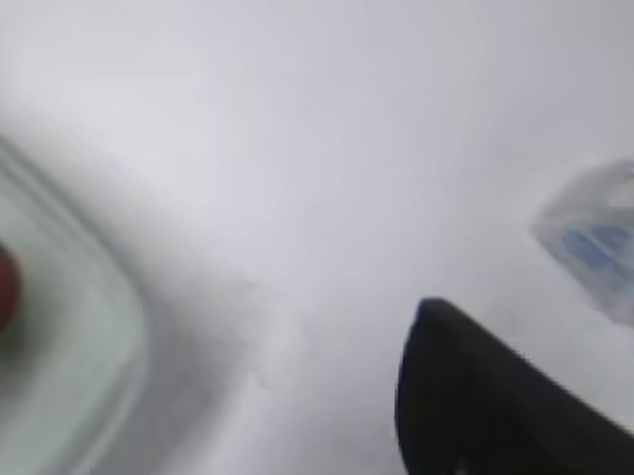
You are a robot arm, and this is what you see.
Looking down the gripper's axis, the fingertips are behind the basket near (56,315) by 24.0 centimetres.
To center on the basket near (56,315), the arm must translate left.
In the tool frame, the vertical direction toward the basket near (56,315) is down.
